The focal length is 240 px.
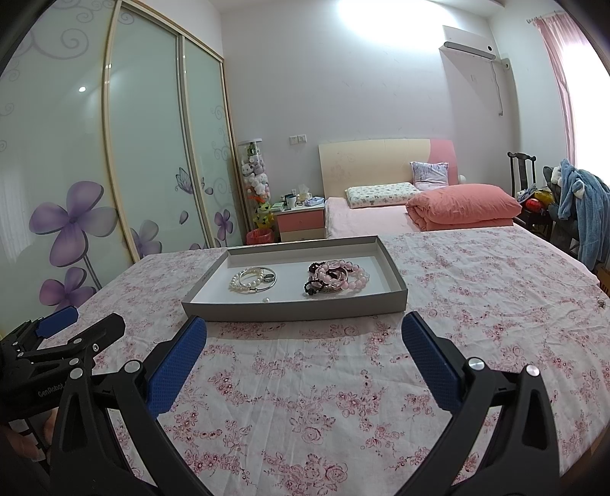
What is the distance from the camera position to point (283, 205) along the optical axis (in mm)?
2281

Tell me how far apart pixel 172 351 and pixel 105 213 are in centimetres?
109.1

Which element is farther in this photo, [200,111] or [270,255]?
[200,111]

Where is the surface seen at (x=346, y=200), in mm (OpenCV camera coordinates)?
(395, -440, 2169)

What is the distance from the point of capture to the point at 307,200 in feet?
7.37

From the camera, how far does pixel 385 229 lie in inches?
56.14

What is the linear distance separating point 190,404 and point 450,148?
2.76 metres

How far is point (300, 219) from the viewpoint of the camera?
2.16m

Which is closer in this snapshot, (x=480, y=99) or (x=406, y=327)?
(x=406, y=327)

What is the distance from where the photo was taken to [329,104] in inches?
80.74

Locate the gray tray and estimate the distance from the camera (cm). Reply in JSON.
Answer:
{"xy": [297, 311], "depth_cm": 29.6}

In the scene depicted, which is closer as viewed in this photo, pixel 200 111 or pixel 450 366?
pixel 450 366

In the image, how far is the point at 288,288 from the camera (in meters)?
0.39

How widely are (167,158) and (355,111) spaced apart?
5.878ft

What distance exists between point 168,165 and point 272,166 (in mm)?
1243

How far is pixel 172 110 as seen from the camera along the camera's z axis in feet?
4.11

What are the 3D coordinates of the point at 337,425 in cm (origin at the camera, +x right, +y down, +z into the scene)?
(2.9, 15.4, 16.0)

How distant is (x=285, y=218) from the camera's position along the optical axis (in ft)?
7.15
